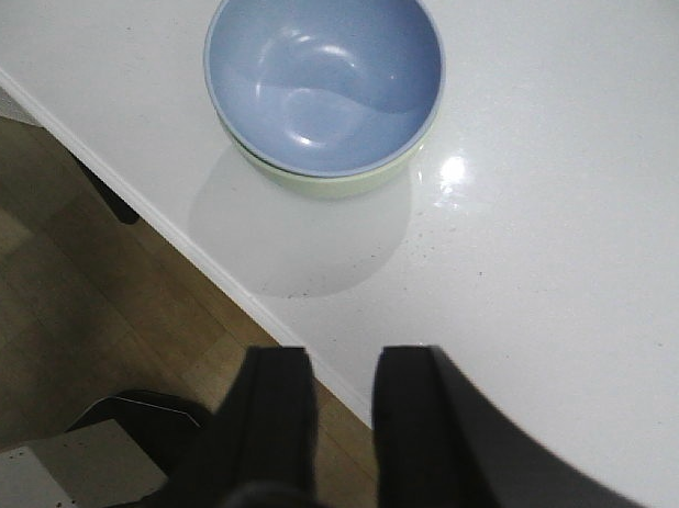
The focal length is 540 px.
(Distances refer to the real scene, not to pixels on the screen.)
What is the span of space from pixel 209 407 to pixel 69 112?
0.791 meters

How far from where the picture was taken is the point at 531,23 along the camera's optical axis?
410mm

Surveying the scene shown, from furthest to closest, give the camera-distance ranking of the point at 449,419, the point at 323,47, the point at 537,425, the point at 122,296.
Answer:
the point at 122,296, the point at 323,47, the point at 537,425, the point at 449,419

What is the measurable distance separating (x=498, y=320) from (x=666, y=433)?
0.102 metres

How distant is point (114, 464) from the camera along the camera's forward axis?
750 mm

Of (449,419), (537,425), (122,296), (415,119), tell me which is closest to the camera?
(449,419)

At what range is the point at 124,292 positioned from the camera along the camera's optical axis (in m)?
1.160

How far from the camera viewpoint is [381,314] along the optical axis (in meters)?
0.322

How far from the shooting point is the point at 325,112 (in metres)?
0.353

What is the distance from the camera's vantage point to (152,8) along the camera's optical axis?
1.387 ft

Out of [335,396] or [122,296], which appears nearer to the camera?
[335,396]

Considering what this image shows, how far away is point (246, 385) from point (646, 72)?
40.4cm

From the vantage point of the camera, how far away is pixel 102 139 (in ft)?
1.230

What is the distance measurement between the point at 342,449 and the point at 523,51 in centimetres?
81.5

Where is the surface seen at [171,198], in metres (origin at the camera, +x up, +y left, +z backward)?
(0.037, 0.111, -0.356)

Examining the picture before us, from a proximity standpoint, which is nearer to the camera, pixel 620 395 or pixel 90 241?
pixel 620 395

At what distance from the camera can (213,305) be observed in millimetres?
1141

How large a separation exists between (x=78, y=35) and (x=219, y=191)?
18.3 centimetres

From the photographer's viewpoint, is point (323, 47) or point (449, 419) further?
point (323, 47)

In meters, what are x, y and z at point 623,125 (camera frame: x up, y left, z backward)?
(0.087, -0.193, -0.371)

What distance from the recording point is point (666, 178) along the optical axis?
1.163ft

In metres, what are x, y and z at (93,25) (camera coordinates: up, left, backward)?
(0.177, 0.190, -0.416)

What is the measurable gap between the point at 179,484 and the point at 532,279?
11.34 inches
